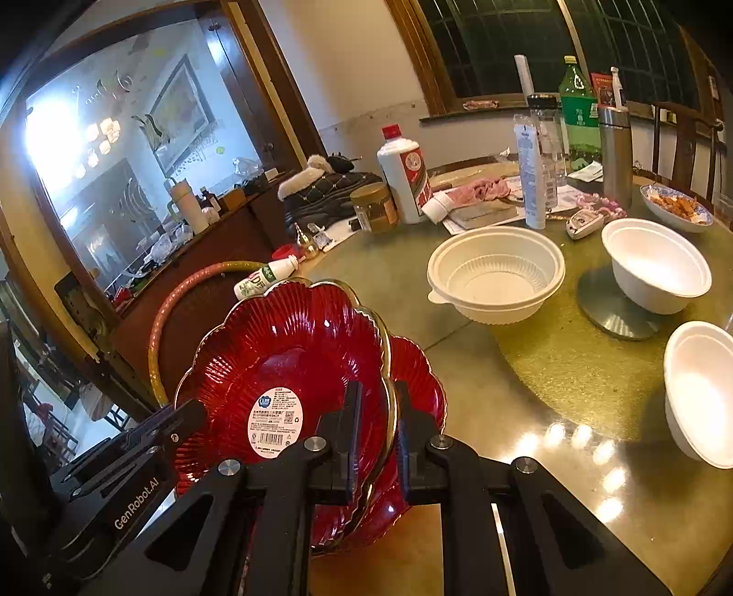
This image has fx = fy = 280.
Query: What's the range from the camera to the surface at column 320, row 114, in m?
Result: 1.57 metres
Query: depth from camera for the surface at column 399, row 195
Give it in m.
Result: 0.47 metres
Query: The surface at column 604, row 264 from the surface at column 399, row 195, distance, in m?
Result: 0.35 metres
Query: Estimate the true distance between the surface at column 320, row 114 and the surface at column 268, row 481. Give it in m.
Result: 2.11 metres
Query: Taking 0.04 metres as the threshold, is the surface at column 268, row 481 beyond it from the camera?
Result: Yes
Query: Can you tell how far the surface at column 312, row 378 is from the camera, in m?
Result: 0.16 metres
Query: How much deeper does the surface at column 512, row 264 sit in the image than the surface at column 553, row 270, in m?
Result: 0.07 metres
Query: Depth to the surface at column 604, row 264, please. Give it in m.
Result: 0.27 metres
